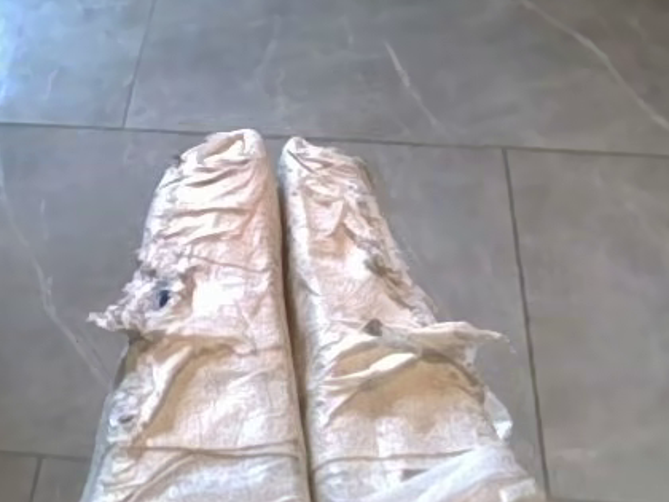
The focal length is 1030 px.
### The spot at pixel (451, 102) — depth?
117.1 cm

### Hey, which is nearer the camera, the spot at pixel (293, 39) or the spot at pixel (442, 215)?
the spot at pixel (442, 215)

### What's the camera's distance to the spot at pixel (220, 19)?
125.5 cm

### Depth to the spot at pixel (53, 149), please.
108.0 cm

### Find the depth of the spot at pixel (133, 153).
108.4 cm

### What's the length of the vector from the spot at pixel (293, 39) to the spot at pixel (496, 273)?
41.1 cm

